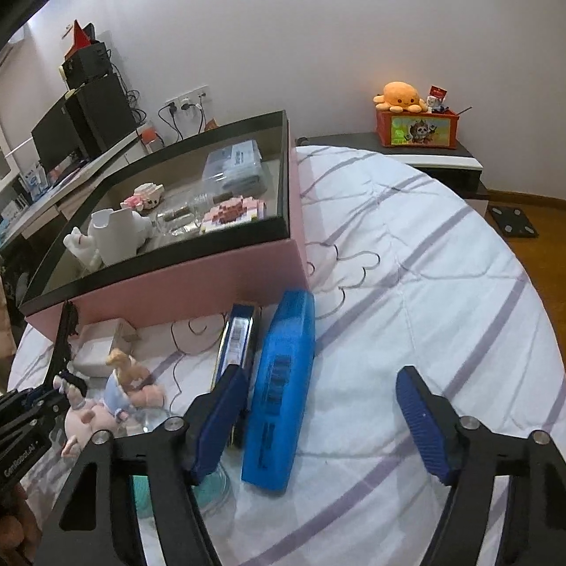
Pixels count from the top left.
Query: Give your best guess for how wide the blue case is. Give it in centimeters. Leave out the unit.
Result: 2.5
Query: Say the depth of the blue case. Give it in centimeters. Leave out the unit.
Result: 11.8
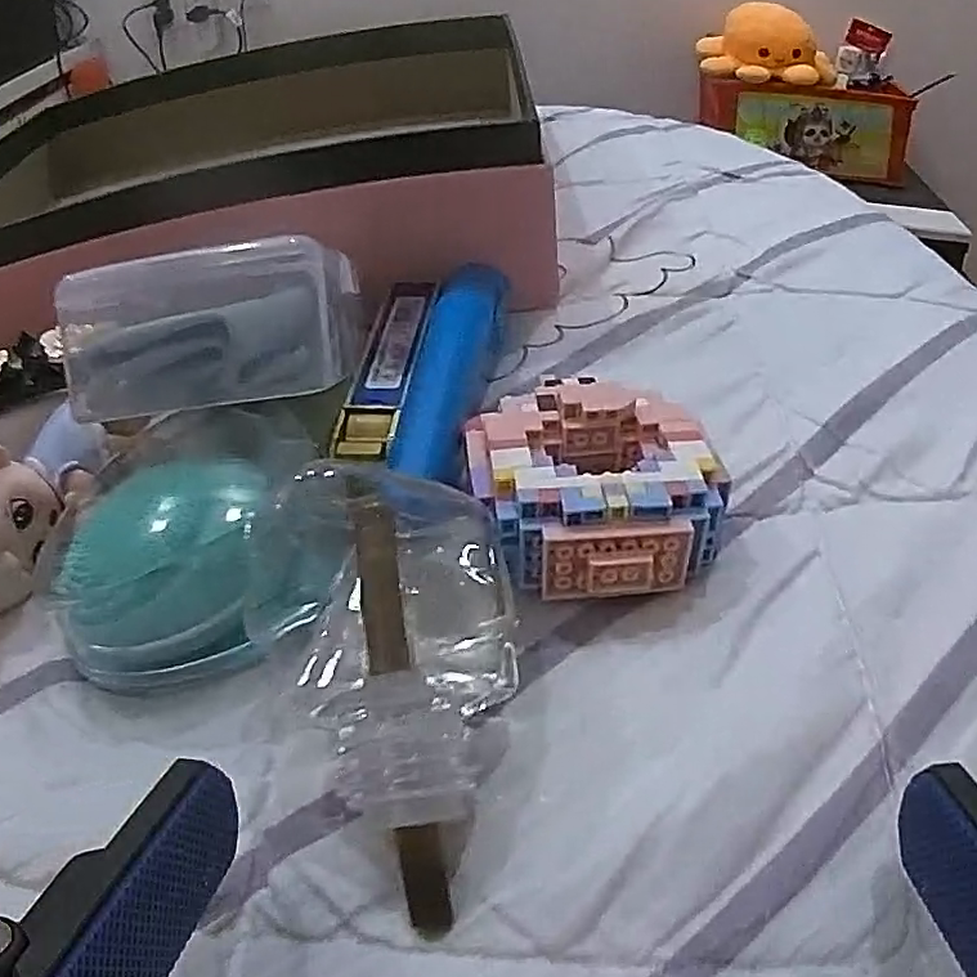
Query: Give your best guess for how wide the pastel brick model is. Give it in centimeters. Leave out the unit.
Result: 4.9
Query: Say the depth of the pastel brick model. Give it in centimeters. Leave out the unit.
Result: 14.6
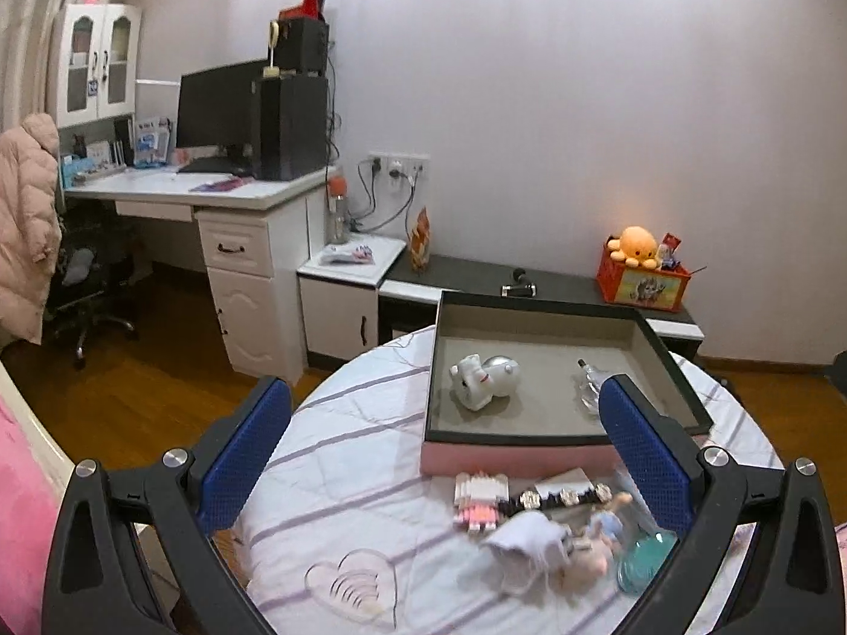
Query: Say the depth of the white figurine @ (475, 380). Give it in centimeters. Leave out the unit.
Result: 34.2
